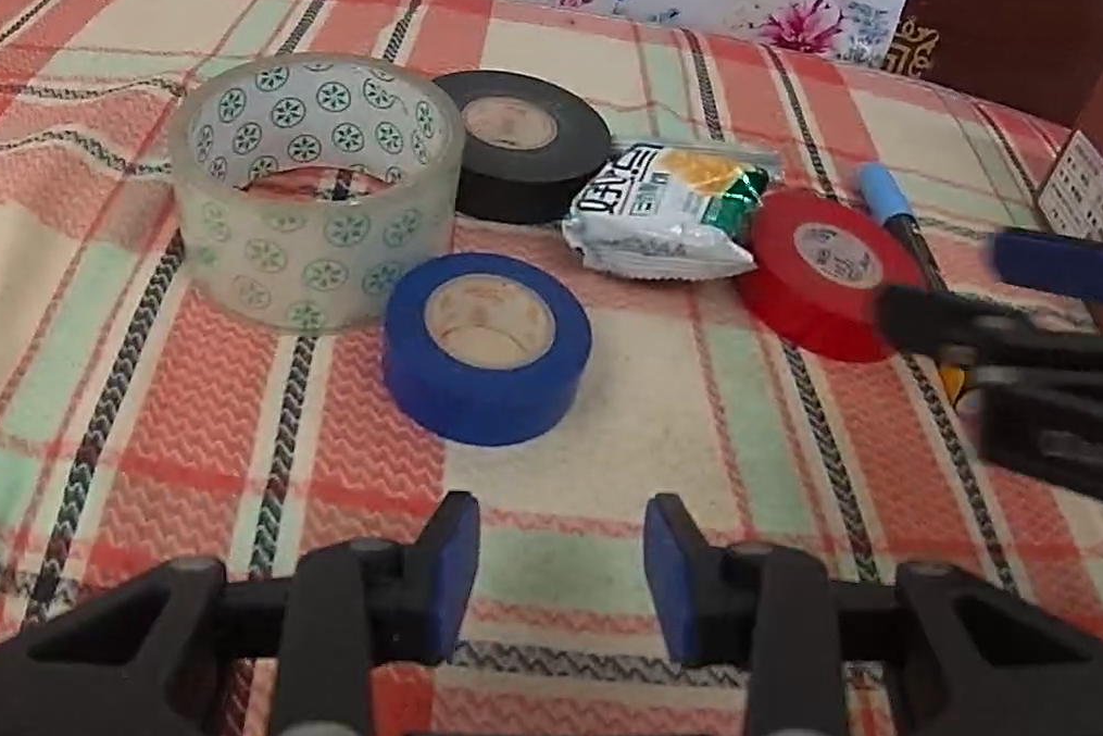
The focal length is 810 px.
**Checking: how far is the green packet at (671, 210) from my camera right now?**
25.0 centimetres

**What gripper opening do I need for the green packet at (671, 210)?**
5.8 centimetres

